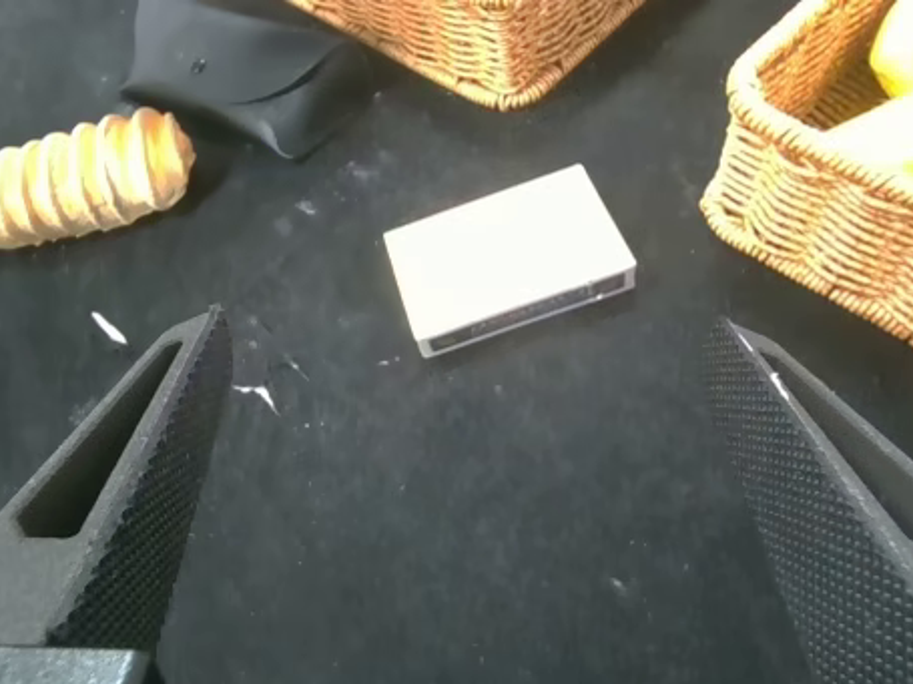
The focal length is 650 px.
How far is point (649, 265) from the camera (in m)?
0.283
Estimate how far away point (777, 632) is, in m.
0.210
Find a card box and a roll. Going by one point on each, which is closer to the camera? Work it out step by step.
Card box: pixel (510, 255), depth ≈ 28.1 cm
Roll: pixel (71, 179), depth ≈ 35.2 cm
Compare the depths: 28.1 < 35.2
Closer to the camera: card box
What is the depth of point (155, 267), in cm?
35.2
